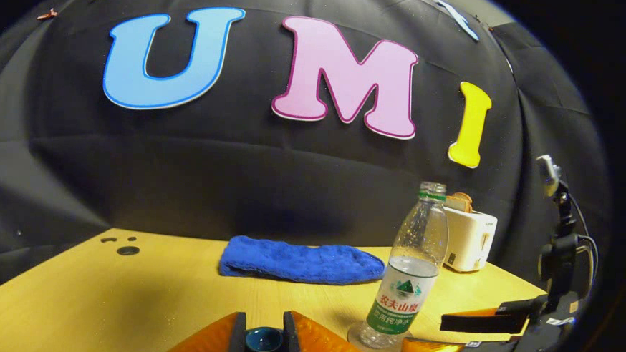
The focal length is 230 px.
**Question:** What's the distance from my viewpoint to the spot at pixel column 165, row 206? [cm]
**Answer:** 45.3

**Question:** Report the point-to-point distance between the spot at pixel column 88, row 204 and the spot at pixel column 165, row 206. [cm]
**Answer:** 25.1

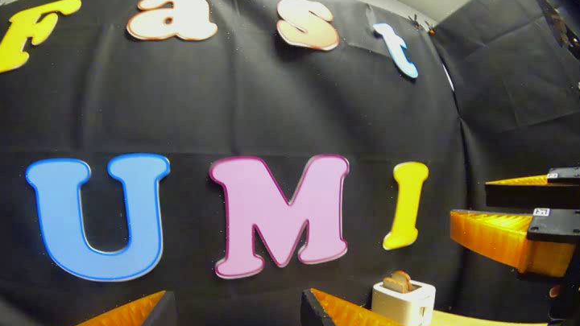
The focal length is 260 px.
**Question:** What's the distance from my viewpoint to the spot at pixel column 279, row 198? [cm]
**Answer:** 54.7

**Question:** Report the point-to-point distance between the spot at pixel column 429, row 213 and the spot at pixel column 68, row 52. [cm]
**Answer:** 116.4

